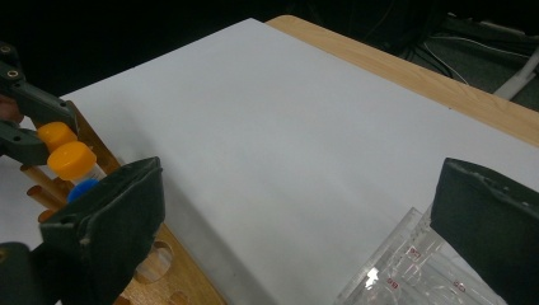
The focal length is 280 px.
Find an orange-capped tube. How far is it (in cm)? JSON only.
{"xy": [71, 160], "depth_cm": 14.8}
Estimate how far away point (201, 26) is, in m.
1.020
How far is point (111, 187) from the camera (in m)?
0.066
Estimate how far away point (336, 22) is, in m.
1.481
